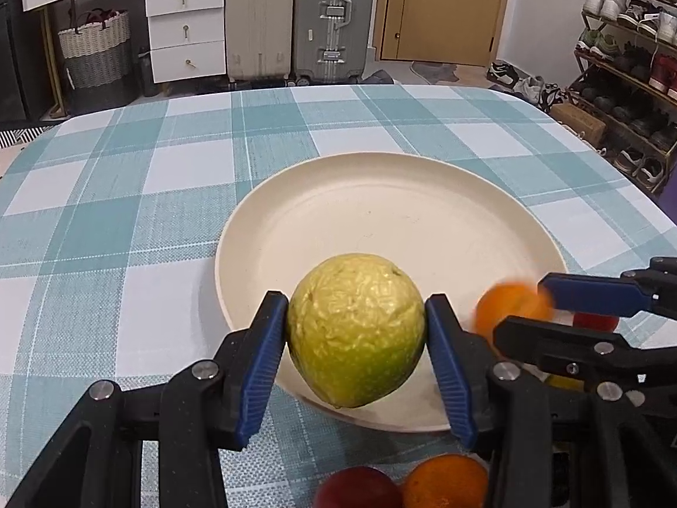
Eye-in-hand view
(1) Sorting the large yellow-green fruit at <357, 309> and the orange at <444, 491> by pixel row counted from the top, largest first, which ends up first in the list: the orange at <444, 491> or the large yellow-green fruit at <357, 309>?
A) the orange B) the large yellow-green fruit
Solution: A
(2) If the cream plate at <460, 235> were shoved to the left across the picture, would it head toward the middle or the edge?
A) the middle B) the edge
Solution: A
